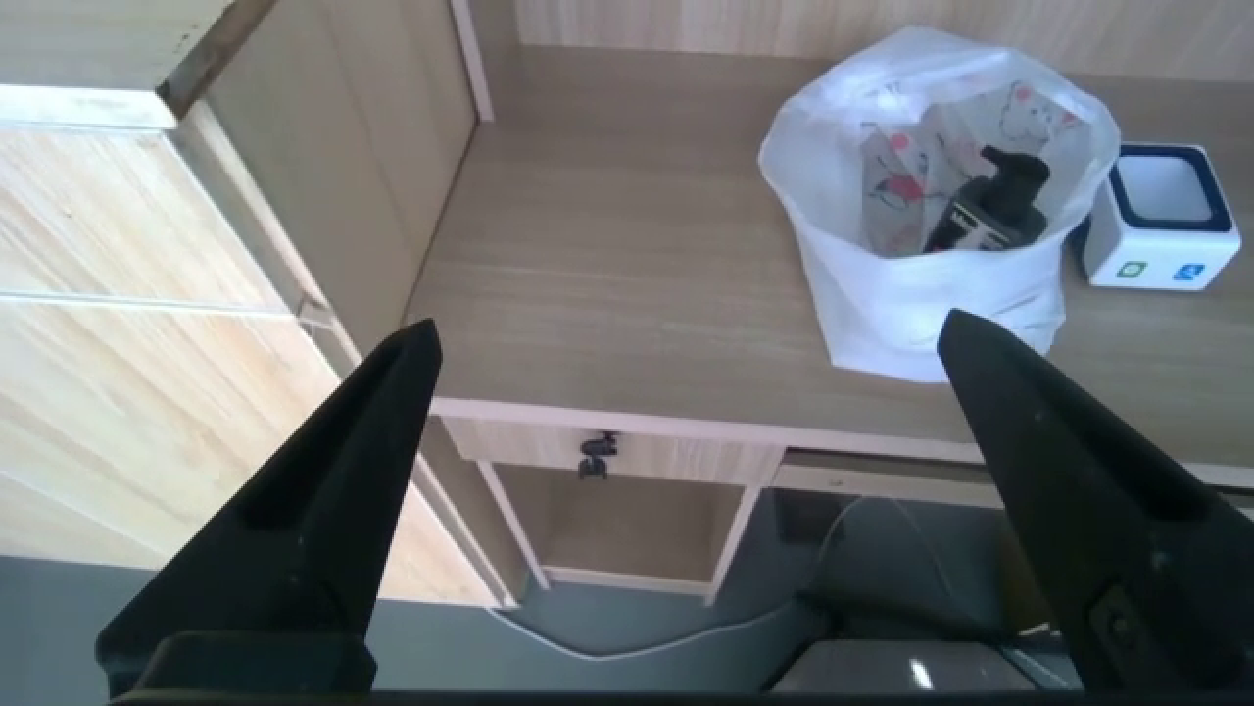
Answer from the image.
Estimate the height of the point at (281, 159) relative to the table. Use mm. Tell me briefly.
Its height is 185 millimetres.
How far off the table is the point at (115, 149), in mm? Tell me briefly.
Its height is 223 millimetres.
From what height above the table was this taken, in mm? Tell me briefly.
The camera is at 410 millimetres.
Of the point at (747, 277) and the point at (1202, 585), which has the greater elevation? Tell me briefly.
The point at (1202, 585) is higher.
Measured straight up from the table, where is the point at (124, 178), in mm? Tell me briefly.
Its height is 206 millimetres.
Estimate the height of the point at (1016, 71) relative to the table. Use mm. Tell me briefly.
Its height is 99 millimetres.
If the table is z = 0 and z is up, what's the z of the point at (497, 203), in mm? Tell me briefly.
Its height is 0 millimetres.
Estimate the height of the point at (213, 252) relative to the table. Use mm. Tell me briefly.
Its height is 158 millimetres.
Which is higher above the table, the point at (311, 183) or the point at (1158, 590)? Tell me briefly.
The point at (1158, 590) is higher.
